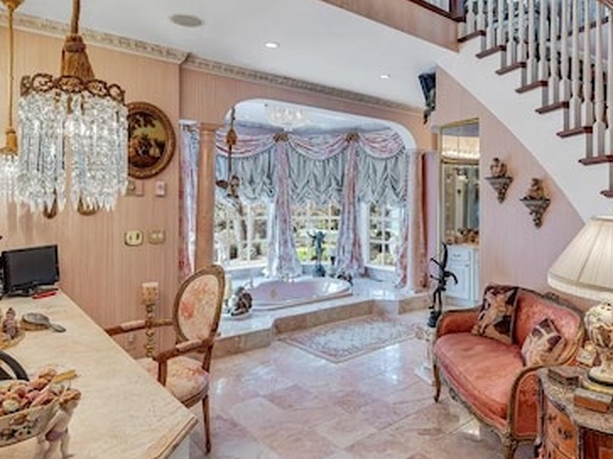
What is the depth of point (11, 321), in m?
1.982
